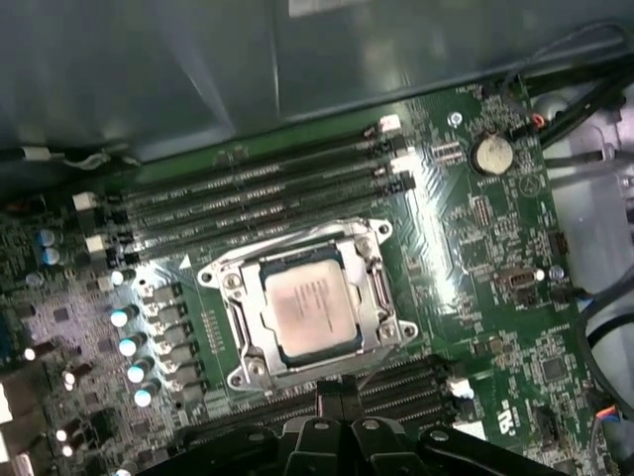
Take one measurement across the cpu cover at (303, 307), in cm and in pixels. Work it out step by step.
True size ≈ 8.3 cm
Opposite edges: (231, 327), (388, 284)
Size in pixels = √((388 − 231)² + (327 − 284)²) = 163 px
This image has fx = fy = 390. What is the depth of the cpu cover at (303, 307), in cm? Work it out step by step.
Distance = focal length × true size ÷ size in pixels = 390 × 8.3 ÷ 163 = 19.9 cm
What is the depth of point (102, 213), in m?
0.184
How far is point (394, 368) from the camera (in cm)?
20.7
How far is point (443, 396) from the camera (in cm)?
20.3
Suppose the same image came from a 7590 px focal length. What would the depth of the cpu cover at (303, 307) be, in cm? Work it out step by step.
Distance = focal length × true size ÷ size in pixels = 7590 × 8.3 ÷ 163 = 386.5 cm
